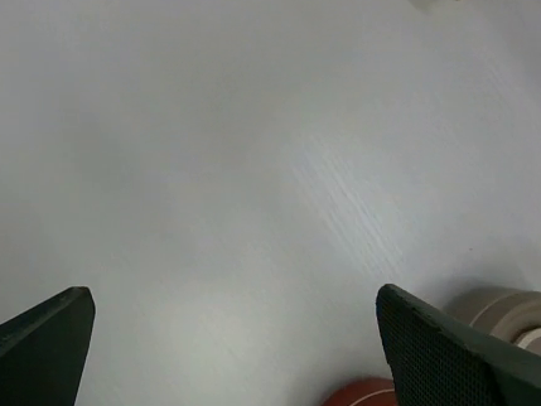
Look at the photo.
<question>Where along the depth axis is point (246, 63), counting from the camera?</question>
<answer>38.0 centimetres</answer>
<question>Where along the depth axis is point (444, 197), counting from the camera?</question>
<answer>41.7 centimetres</answer>
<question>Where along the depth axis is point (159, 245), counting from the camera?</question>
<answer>36.0 centimetres</answer>
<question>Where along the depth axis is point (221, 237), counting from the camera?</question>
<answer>37.1 centimetres</answer>
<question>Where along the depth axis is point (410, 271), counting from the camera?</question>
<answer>40.8 centimetres</answer>
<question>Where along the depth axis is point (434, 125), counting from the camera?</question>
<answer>41.6 centimetres</answer>
